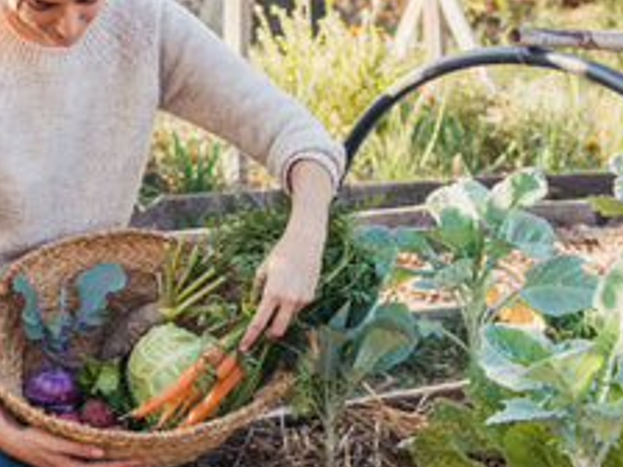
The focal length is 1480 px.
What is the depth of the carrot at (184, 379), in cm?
220.7
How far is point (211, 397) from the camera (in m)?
2.21
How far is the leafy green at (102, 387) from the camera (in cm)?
238.9
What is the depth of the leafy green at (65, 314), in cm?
238.9
